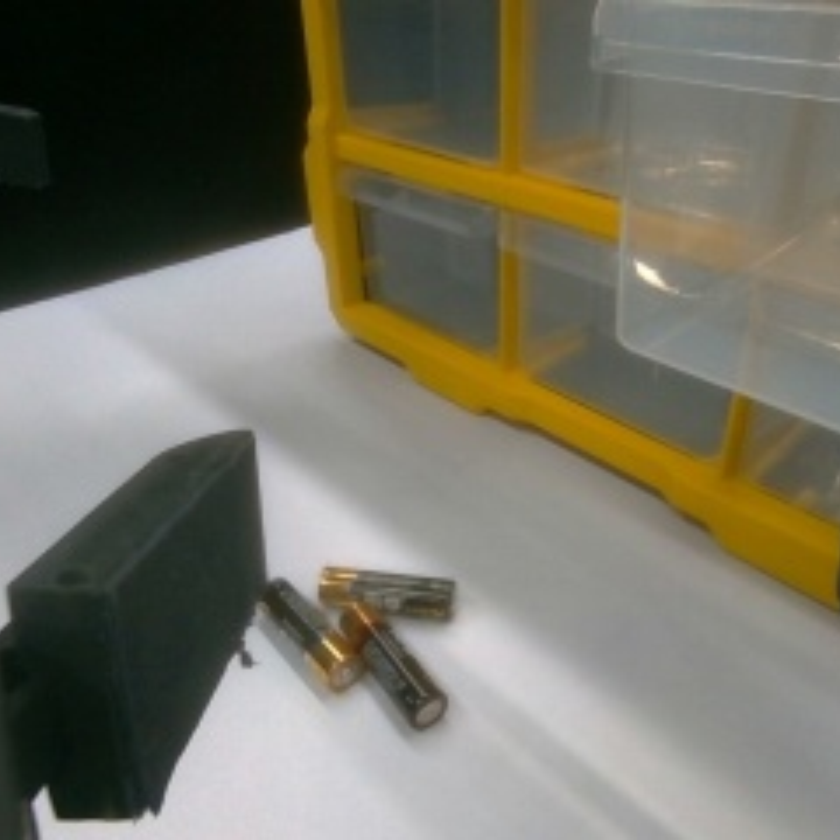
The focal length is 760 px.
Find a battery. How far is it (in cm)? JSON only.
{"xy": [418, 698], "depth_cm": 22.9}
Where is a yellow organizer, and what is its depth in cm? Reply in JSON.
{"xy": [463, 124], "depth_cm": 33.3}
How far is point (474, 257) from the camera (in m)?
0.36
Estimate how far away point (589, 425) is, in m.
0.33
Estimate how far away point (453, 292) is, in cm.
38.2
